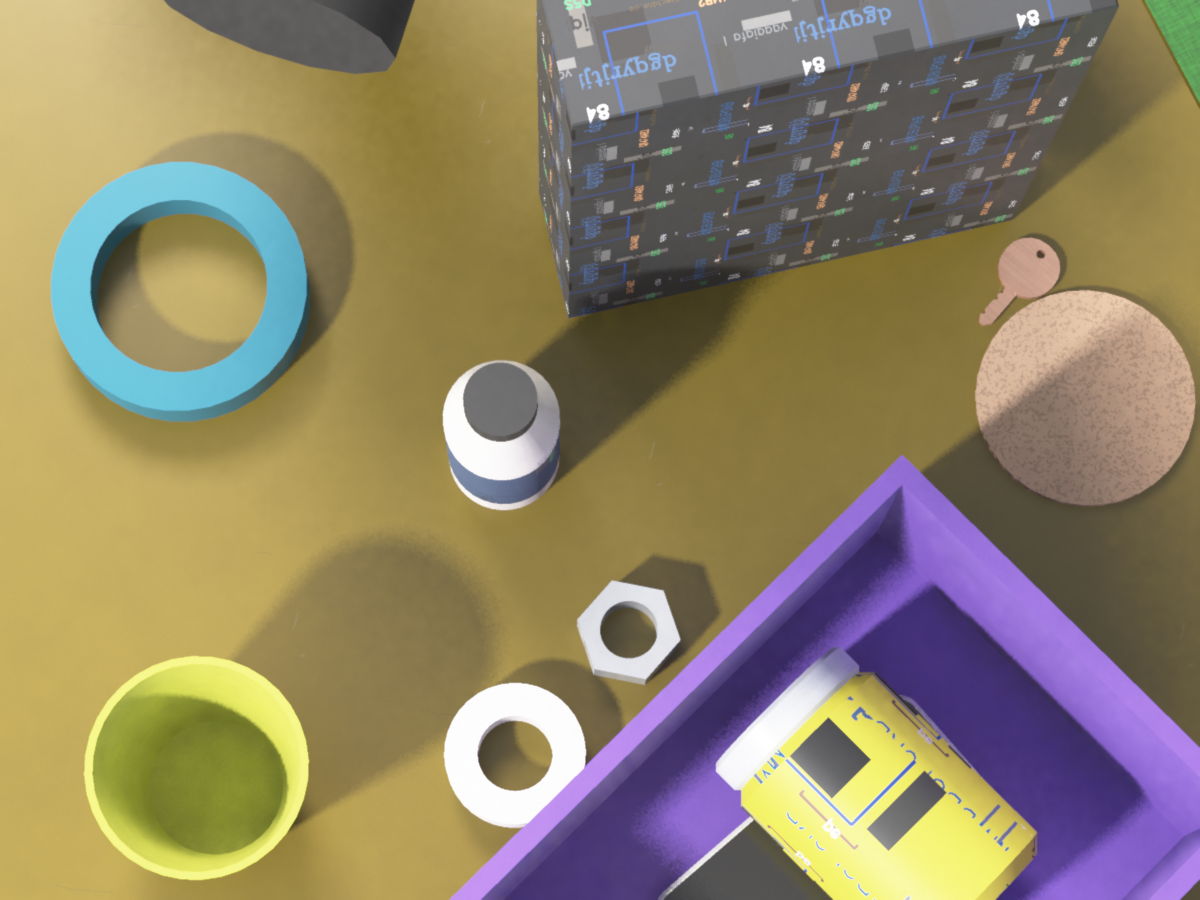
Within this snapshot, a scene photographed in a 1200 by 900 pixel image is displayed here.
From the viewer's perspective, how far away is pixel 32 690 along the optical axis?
5.073 feet

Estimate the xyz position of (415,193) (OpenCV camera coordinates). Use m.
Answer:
(-0.081, -0.112, 1.589)

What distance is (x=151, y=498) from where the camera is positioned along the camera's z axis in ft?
5.126

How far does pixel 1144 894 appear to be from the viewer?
1.455 meters

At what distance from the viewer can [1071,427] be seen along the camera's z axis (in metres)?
1.569

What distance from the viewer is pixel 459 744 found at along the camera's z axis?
152.5 centimetres

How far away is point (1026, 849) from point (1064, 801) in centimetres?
7.5

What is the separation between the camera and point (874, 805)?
1.460m

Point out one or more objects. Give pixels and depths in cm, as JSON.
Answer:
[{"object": "box", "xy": [788, 130], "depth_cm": 135.2}, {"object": "coaster", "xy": [1085, 398], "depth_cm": 157.2}]

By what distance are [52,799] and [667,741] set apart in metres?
0.262

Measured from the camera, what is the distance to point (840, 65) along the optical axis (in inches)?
50.50

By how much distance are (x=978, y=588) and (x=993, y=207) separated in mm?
177

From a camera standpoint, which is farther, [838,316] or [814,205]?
[838,316]

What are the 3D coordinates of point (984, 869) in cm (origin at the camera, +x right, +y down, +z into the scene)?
(15.4, 16.9, 145.6)

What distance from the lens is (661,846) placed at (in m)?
1.534

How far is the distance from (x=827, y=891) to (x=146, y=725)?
290 millimetres
